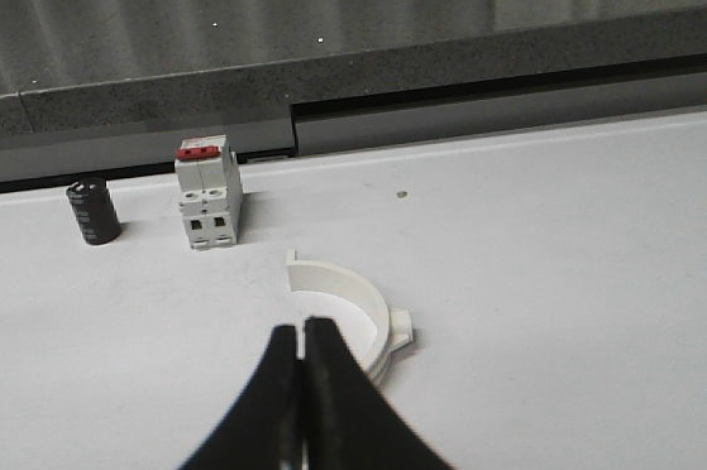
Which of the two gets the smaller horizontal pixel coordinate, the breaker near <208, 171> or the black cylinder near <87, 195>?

the black cylinder

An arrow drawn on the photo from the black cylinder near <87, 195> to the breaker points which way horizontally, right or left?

right

